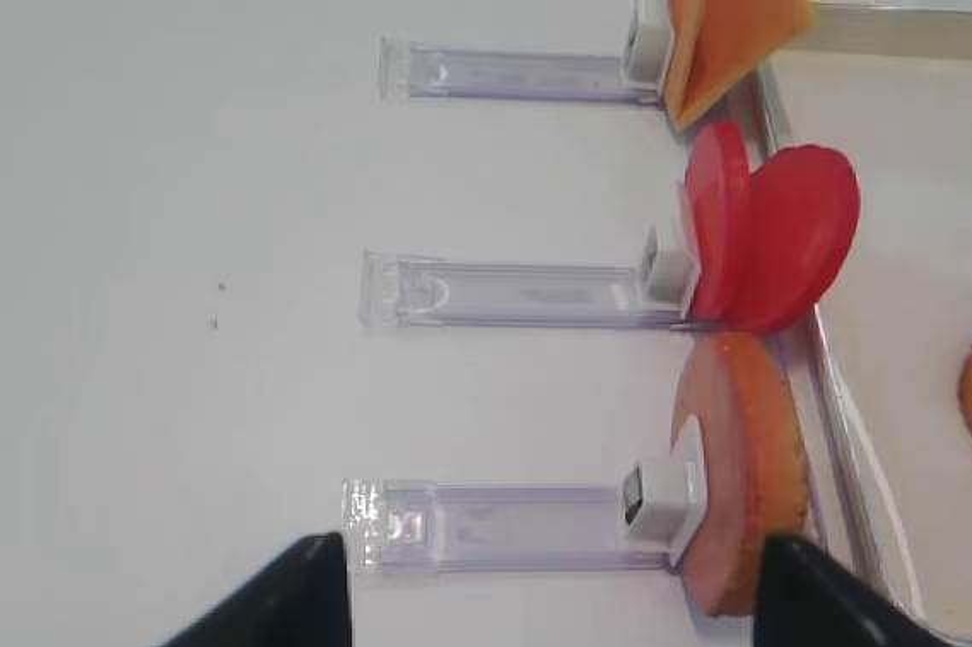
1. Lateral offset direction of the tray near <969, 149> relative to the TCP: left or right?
right
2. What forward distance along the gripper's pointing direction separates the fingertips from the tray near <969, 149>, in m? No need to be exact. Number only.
0.37
